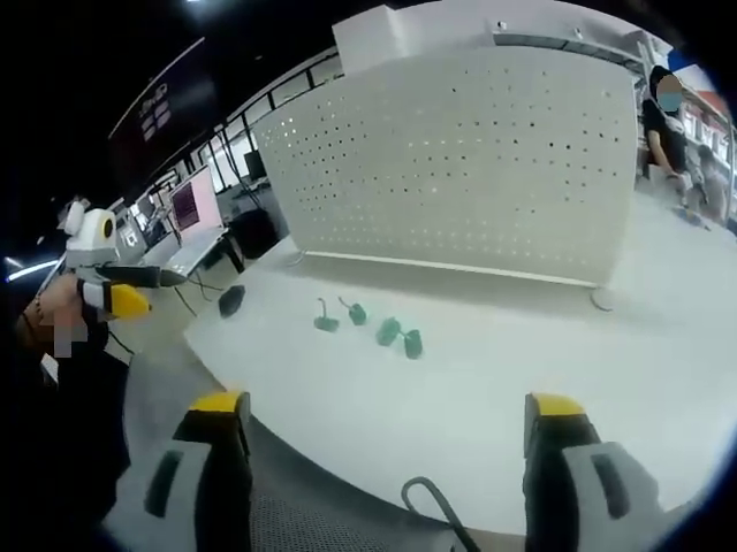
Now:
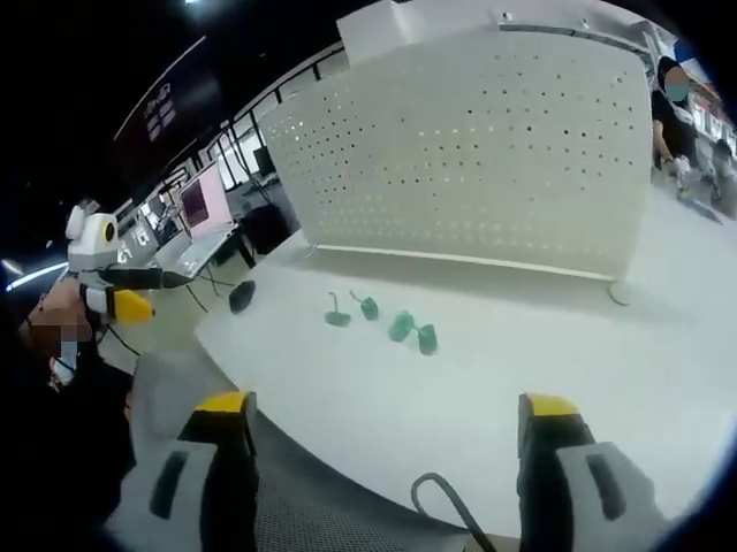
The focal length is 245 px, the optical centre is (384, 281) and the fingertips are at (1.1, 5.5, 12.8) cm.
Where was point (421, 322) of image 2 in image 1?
[407, 327]
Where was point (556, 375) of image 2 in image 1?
[543, 379]
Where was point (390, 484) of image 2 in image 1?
[381, 486]
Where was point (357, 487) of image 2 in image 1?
[350, 488]
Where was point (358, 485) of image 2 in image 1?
[351, 486]
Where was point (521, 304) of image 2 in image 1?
[505, 310]
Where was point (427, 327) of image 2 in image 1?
[413, 332]
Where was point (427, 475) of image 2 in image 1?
[416, 479]
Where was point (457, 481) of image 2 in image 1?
[446, 485]
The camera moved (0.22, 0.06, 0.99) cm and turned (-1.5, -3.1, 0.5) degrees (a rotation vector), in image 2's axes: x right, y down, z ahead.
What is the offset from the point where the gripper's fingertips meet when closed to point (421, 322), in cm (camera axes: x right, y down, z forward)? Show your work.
Match in image 1: (407, 327)
Lens distortion: small
Without the rotation = (407, 327) rotated by (1.5, 3.1, -0.5) degrees = (421, 320)
Shift in y = 320 - 322 = -2 px, too small to triangulate
Estimated depth ≈ 34.3 cm
Right of the camera = (x - centre x) * depth / focal length = (421 - 384) * 34.3 / 245 = 5.2 cm
Down from the camera = (y - centre y) * depth / focal length = (322 - 281) * 34.3 / 245 = 5.7 cm
Offset = (right, down, depth) - fingertips = (5.2, 5.7, 34.3) - (1.1, 5.5, 12.8) = (4.1, 0.2, 21.5) cm
Is that point where the fingertips would close? no
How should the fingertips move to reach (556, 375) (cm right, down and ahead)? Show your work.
Match in image 1: (543, 379)
Lens distortion: too large to triangulate
Estimated depth ≈ 21.6 cm
Right of the camera ≈ 20.0 cm
Down from the camera ≈ 10.9 cm
Offset = (right, down, depth) - fingertips = (20.0, 10.9, 21.6) - (1.1, 5.5, 12.8) = (18.9, 5.4, 8.8) cm
Is that point where the fingertips would close? no
